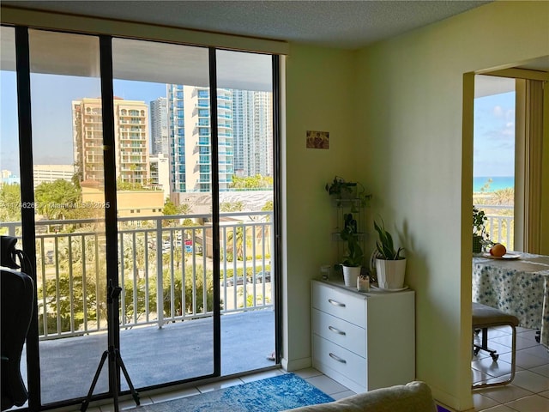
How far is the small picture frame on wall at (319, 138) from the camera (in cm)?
371.3
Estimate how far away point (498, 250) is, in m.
3.81
